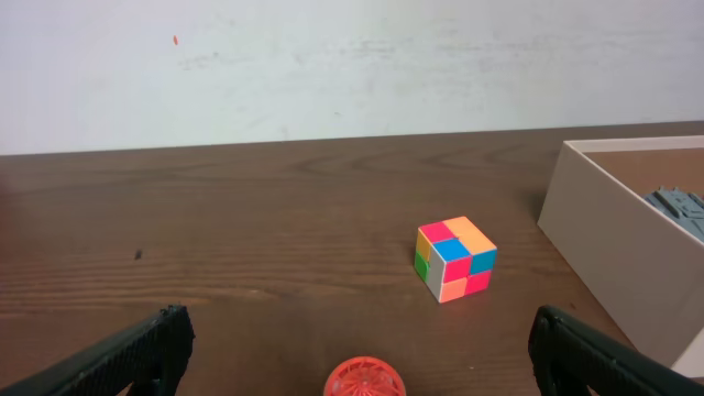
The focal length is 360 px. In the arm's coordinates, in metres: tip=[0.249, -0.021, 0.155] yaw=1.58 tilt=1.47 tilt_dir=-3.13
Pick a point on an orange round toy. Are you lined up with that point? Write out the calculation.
Orange round toy: at (363, 377)
Spot straight below the gripper: below the picture
Offset right in the picture: about 0.006 m
Offset up in the picture: about 0.070 m
Picture right, in the arm's axes = (cos(yaw), sin(yaw)) = (cos(1.58), sin(1.58)) = (-0.009, 1.000)
Picture up, in the arm's axes = (-sin(yaw), cos(yaw)) = (-1.000, -0.009)
Move = offset right * picture right + offset up * picture up = 0.006 * (-0.009, 1.000) + 0.070 * (-1.000, -0.009) = (-0.070, 0.005) m
Target = tip + move = (0.249, -0.021) + (-0.070, 0.005) = (0.179, -0.016) m
Distance to move = sqrt((-0.070)^2 + 0.005^2) = 0.070 m
Lined up (within 0.02 m)? 0.070 >= 0.02, so no
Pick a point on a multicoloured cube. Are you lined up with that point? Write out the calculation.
Multicoloured cube: at (455, 252)
Spot straight below the gripper: below the picture
Offset right in the picture: about 0.082 m
Offset up in the picture: about 0.161 m
Picture right, in the arm's axes = (cos(yaw), sin(yaw)) = (cos(1.58), sin(1.58)) = (-0.009, 1.000)
Picture up, in the arm's axes = (-sin(yaw), cos(yaw)) = (-1.000, -0.009)
Move = offset right * picture right + offset up * picture up = 0.082 * (-0.009, 1.000) + 0.161 * (-1.000, -0.009) = (-0.162, 0.081) m
Target = tip + move = (0.249, -0.021) + (-0.162, 0.081) = (0.087, 0.060) m
Distance to move = sqrt((-0.162)^2 + 0.081^2) = 0.181 m
Lined up (within 0.02 m)? 0.181 >= 0.02, so no
